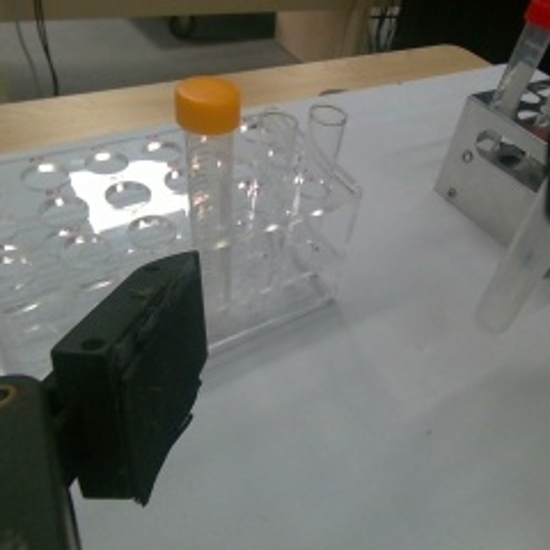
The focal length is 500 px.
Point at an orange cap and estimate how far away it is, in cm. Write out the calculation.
Location: (207, 95)
Endpoints: (175, 105), (239, 105)
Size in pixels = 239 − 175 = 64 px
Actual size ≈ 2.0 cm
Depth = focal length × actual size / size in pixels = 500 × 2.0 / 64 = 15.6 cm
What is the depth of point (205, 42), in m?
2.160
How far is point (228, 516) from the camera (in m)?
0.184
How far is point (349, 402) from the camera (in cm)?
22.8
